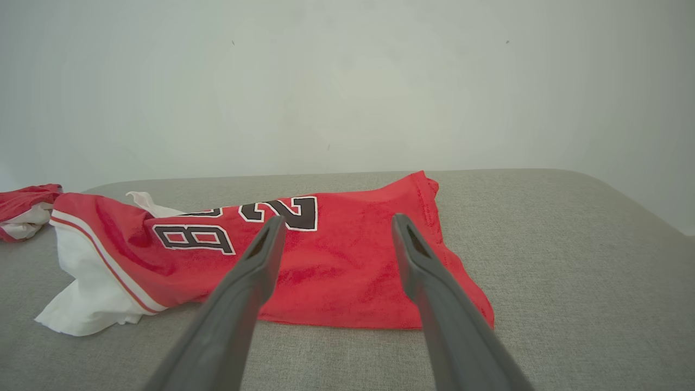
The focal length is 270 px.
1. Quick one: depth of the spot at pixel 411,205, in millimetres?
It's 308 millimetres away.
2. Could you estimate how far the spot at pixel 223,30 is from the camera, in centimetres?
I'd say 57.4 centimetres.
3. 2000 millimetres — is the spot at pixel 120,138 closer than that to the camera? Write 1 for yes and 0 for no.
1
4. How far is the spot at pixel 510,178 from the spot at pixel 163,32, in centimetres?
The distance is about 78.0 centimetres.
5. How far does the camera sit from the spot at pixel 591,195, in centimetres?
The depth is 37.9 centimetres.
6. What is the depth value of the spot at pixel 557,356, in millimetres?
The spot at pixel 557,356 sits about 189 millimetres away.
